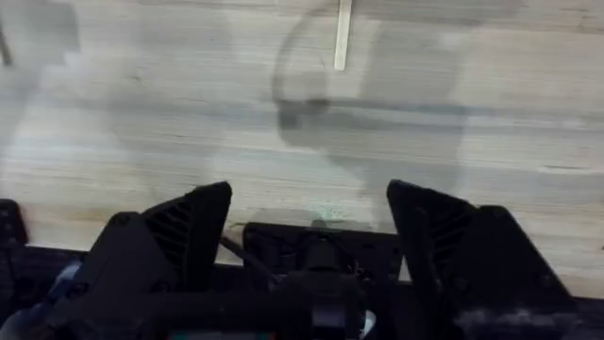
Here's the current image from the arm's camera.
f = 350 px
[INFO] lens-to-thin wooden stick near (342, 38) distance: 34.5 cm.
